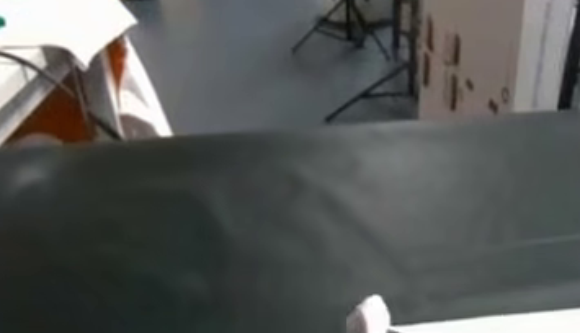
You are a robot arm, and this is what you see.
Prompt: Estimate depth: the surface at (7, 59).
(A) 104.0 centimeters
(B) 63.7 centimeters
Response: (B) 63.7 centimeters

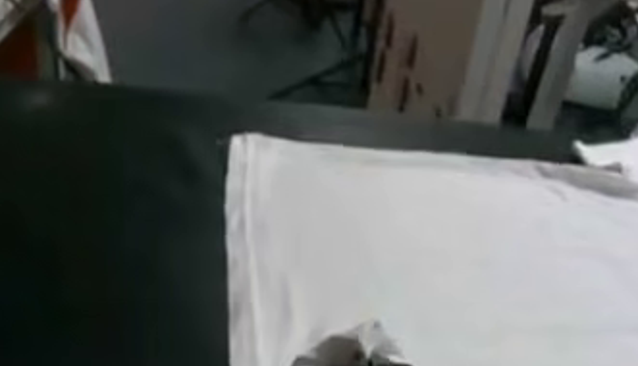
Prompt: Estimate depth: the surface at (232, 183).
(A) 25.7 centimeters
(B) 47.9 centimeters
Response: (B) 47.9 centimeters

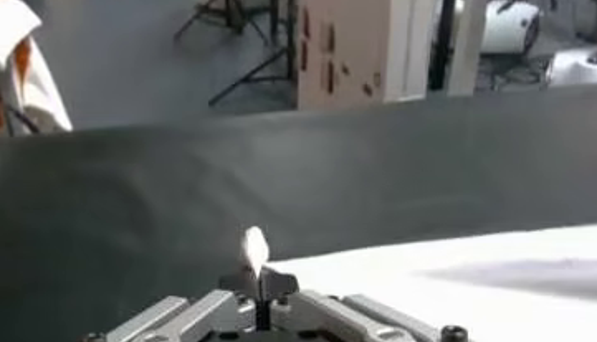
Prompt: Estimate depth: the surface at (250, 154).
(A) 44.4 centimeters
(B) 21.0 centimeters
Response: (A) 44.4 centimeters

